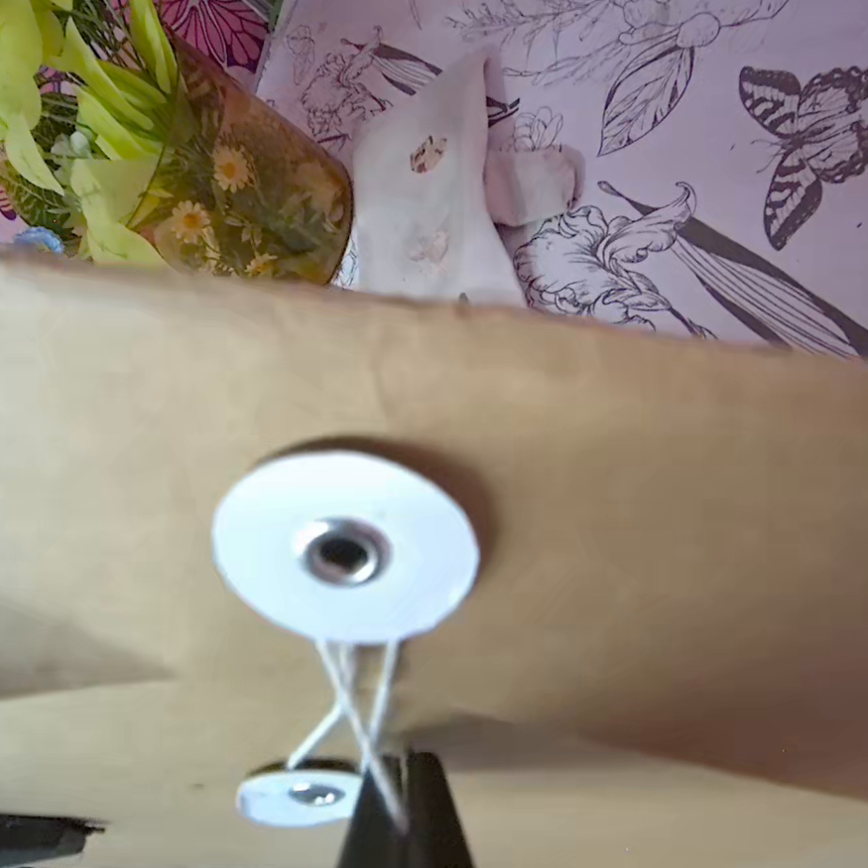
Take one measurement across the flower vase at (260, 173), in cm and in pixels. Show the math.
Real size ≈ 14.9 cm
Endpoints: (162, 150), (352, 196)
Apparent size = sqrt((352 - 162)^2 + (196 - 150)^2) = 195 px
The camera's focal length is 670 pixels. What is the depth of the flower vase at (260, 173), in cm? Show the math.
Depth = focal length * real size / apparent size = 670 * 14.9 / 195 = 51.2 cm
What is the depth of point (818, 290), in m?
0.308
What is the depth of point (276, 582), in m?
0.063
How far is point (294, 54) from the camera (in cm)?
64.0
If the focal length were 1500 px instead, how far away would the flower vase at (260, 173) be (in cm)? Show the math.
Depth = focal length * real size / apparent size = 1500 * 14.9 / 195 = 114.6 cm
